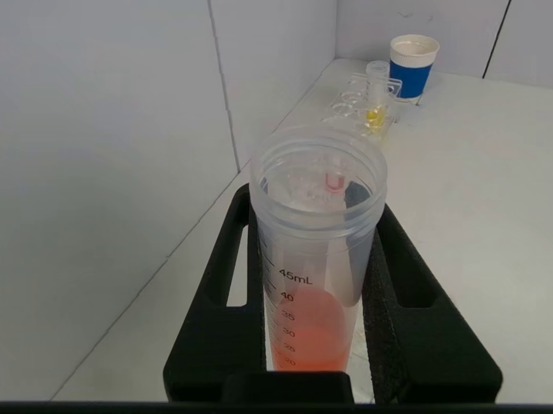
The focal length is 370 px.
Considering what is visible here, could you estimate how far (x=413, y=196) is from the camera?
521mm

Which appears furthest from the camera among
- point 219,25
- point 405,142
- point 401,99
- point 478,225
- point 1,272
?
point 401,99

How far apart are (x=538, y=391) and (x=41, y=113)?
485mm

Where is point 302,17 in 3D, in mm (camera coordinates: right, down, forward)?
(44, -321, 624)

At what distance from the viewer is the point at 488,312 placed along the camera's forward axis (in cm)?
40.0

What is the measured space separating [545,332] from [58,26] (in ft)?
1.71

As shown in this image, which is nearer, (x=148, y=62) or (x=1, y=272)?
(x=1, y=272)

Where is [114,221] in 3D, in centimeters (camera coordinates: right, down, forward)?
(-16.1, 1.4, 36.8)

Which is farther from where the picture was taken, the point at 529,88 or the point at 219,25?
the point at 529,88

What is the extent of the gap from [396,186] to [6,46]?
0.47 metres

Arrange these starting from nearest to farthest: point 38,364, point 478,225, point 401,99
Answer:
point 38,364
point 478,225
point 401,99

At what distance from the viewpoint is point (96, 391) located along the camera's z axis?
368mm

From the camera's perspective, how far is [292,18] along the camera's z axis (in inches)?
23.20

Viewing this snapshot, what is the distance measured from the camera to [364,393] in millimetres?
324

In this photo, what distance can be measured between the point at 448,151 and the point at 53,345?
0.58 meters

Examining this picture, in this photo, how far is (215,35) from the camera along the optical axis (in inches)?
16.87

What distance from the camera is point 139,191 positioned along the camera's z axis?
38.8cm

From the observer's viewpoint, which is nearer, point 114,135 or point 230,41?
point 114,135

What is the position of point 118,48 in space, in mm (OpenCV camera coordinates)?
(-136, -137, 317)

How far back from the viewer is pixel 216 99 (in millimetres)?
467

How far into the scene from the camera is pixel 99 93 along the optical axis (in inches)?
12.25

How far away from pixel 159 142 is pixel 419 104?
49.4 cm

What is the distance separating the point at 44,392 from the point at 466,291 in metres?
0.44
